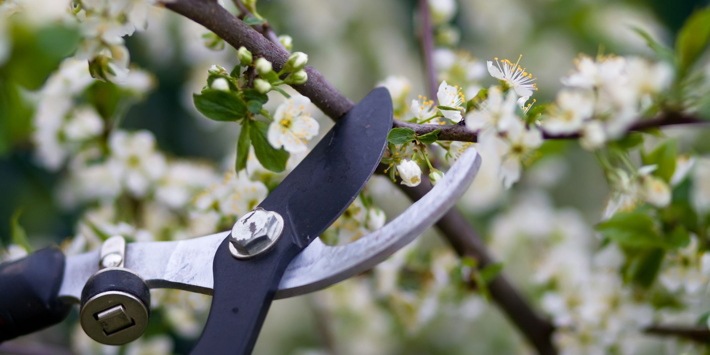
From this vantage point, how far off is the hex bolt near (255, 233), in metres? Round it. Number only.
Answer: 0.17
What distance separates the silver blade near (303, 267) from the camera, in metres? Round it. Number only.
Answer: 0.18
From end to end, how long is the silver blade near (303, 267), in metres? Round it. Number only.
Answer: 0.10
